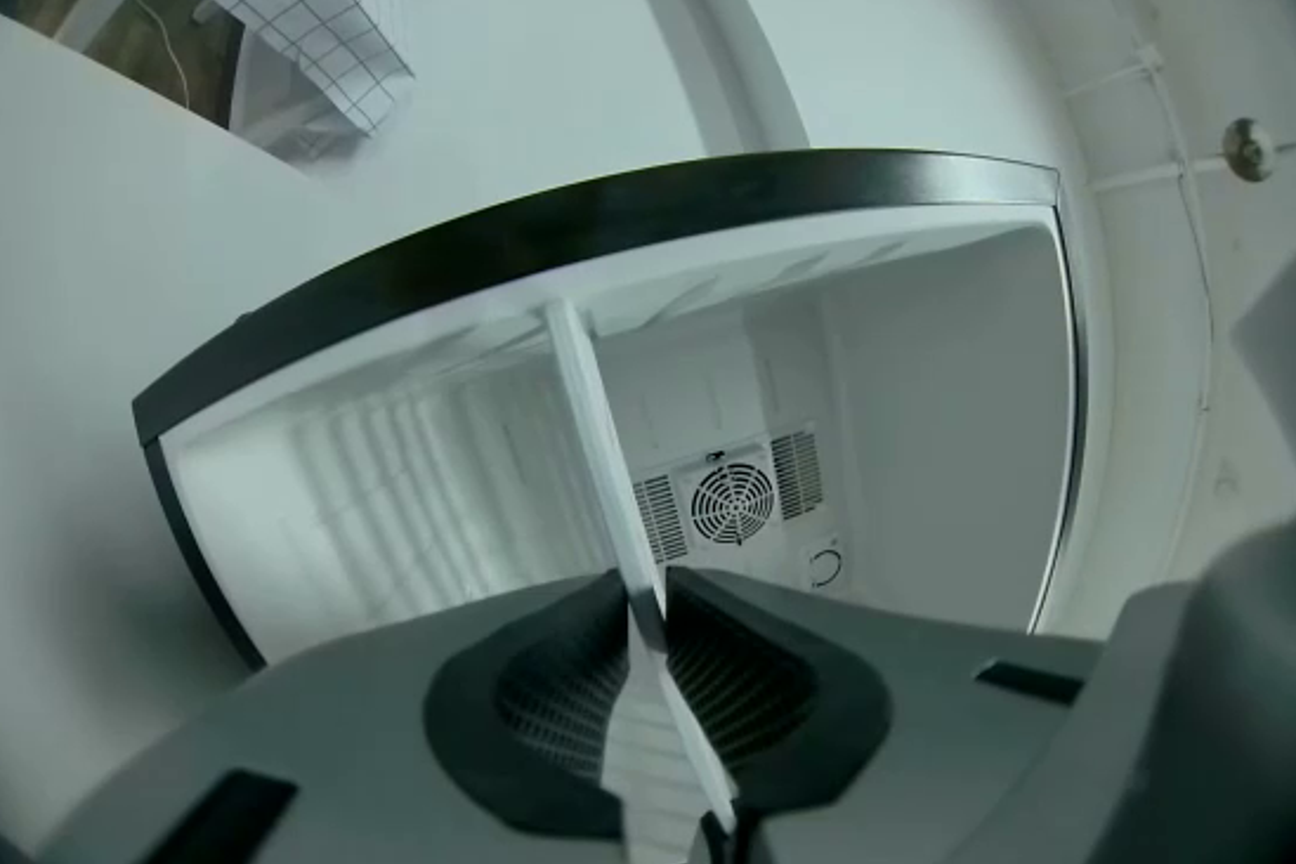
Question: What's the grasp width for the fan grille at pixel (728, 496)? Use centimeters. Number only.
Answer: 8.4

